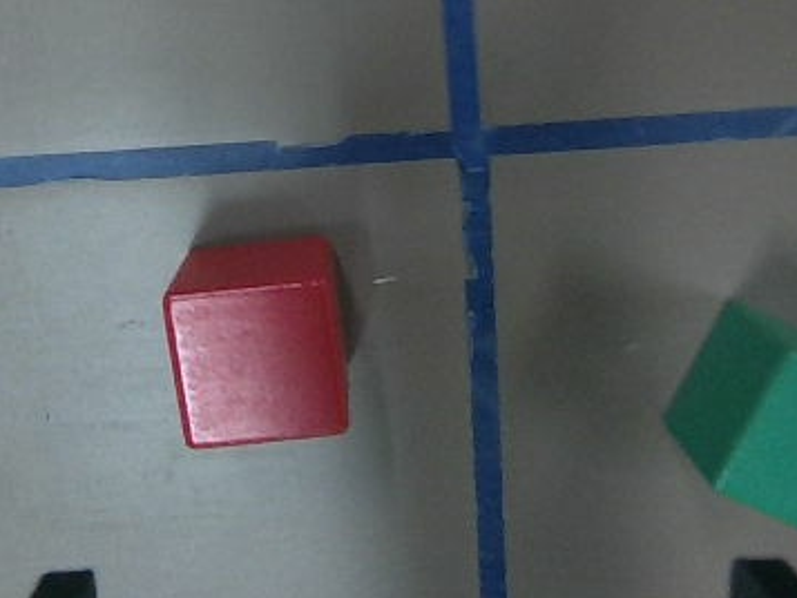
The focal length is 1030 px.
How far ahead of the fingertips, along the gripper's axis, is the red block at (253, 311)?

around 0.107 metres

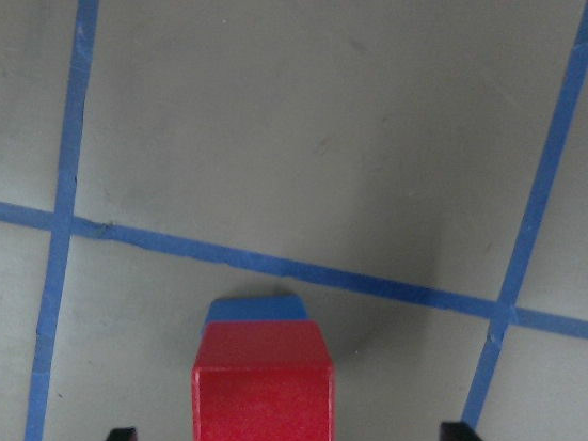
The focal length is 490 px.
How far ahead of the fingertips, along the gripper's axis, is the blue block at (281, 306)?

around 0.086 metres

